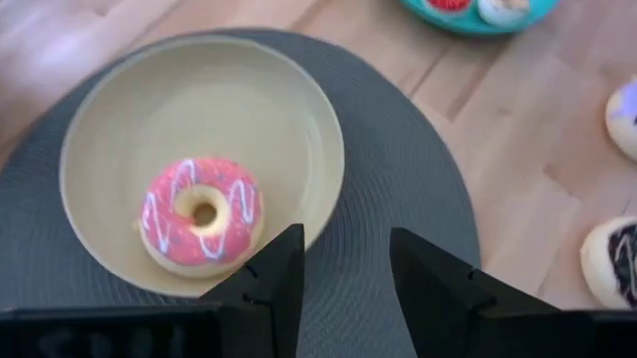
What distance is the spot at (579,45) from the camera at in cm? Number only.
36.0
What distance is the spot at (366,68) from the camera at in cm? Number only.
31.0
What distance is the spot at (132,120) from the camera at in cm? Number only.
25.0
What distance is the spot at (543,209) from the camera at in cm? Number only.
29.1
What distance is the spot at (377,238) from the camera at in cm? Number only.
26.2
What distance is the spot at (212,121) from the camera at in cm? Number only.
26.7
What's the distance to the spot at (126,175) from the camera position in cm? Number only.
24.0
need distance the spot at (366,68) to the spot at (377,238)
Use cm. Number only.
16.0
